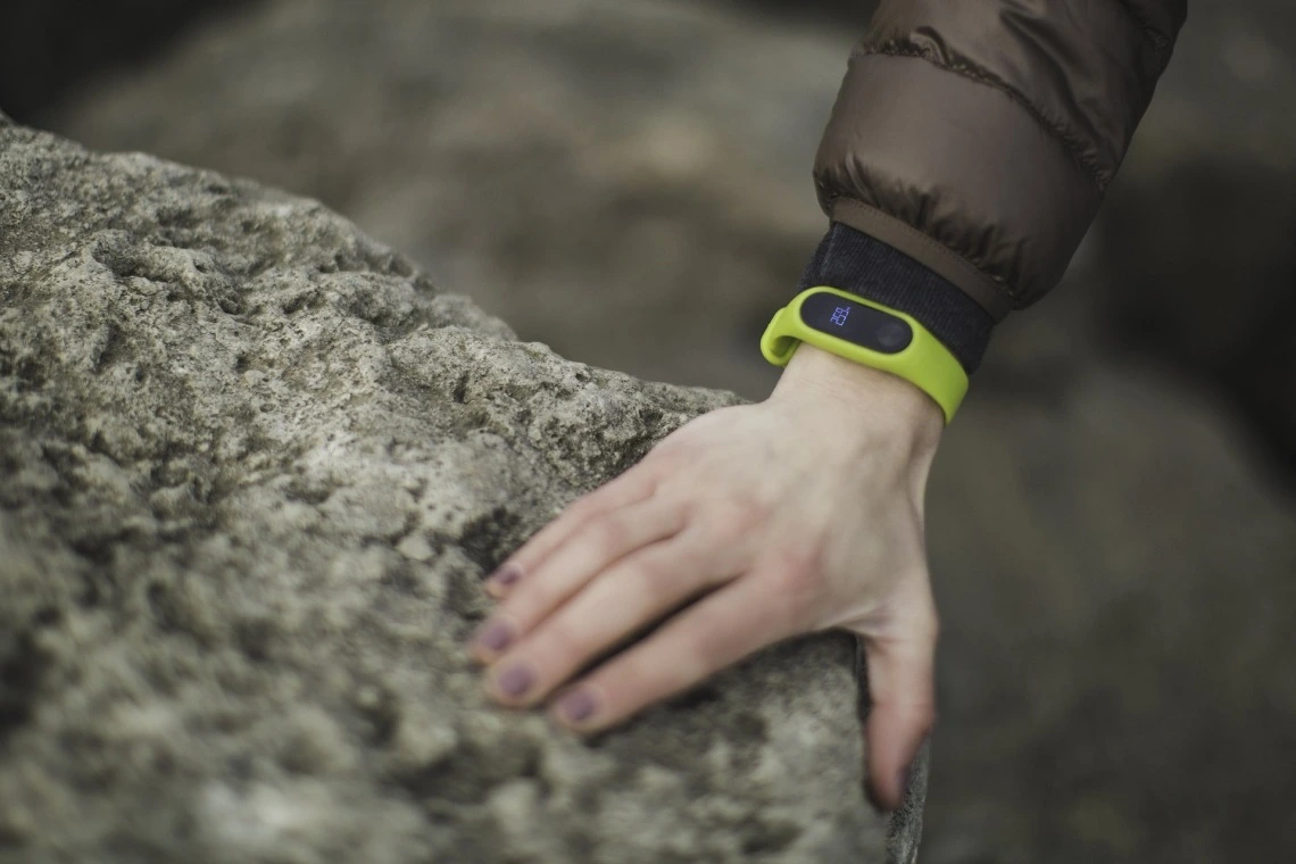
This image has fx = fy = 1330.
Can you estimate how wide the wristband actually is?
1) 2.0 centimetres
2) 4.1 centimetres
3) 8.5 centimetres
Answer: 1) 2.0 centimetres
Judging from the image, how far is the wristband at (x=867, y=342) from the jacket cuff at (x=900, y=289)?
1) 4.7 centimetres
2) 1.1 centimetres
3) 2.3 centimetres
Answer: 3) 2.3 centimetres
Please tell me the depth of the jacket cuff at (x=900, y=289) as seen from the camera.
1) 43.2 centimetres
2) 24.7 centimetres
Answer: 1) 43.2 centimetres
Quick one: depth of the wristband?
1) 42.5 centimetres
2) 182.0 centimetres
3) 20.5 centimetres
4) 87.9 centimetres
Answer: 1) 42.5 centimetres
